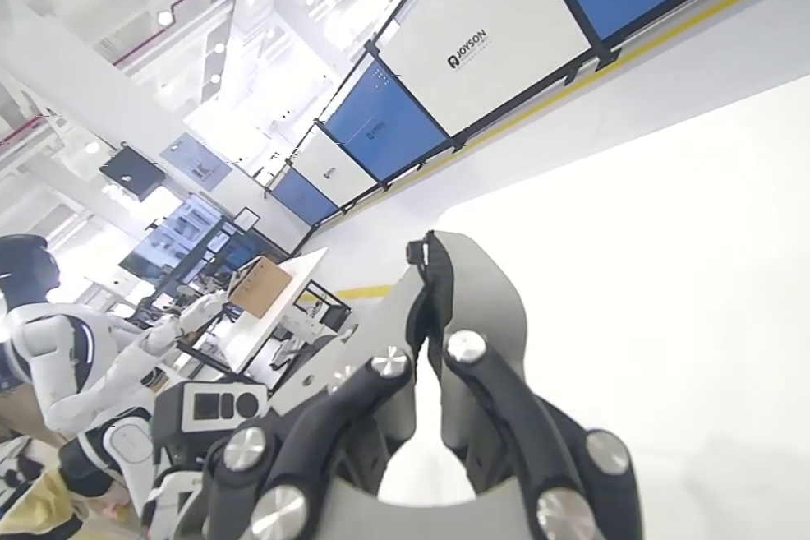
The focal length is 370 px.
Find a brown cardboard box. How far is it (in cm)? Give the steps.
Pixel: (256, 292)
Opposite edges: (243, 309), (276, 265)
Size in pixels = √((276 - 243)² + (309 - 265)²) = 55 px
Real size ≈ 23.6 cm
Depth = focal length · real size / size in pixels = 370 · 23.6 / 55 = 158.8 cm
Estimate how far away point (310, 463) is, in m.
0.065
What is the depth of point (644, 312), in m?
0.287
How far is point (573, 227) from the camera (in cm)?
41.7
